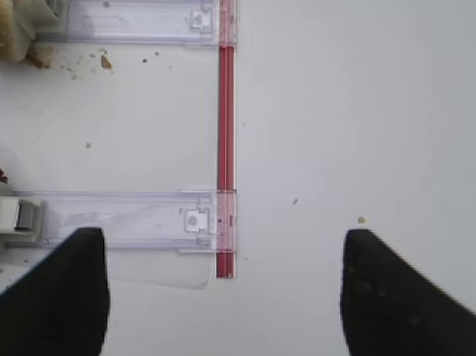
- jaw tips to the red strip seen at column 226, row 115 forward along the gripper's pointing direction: 8.8 inches
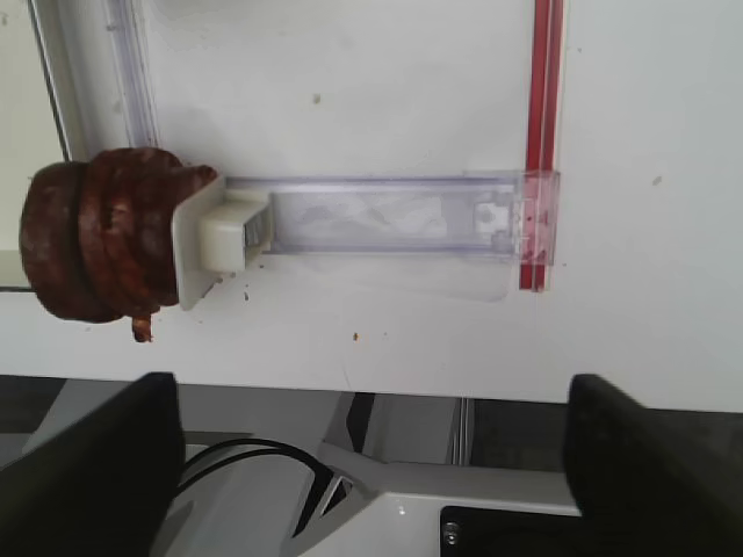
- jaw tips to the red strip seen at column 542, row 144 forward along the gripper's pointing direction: 4.8 inches
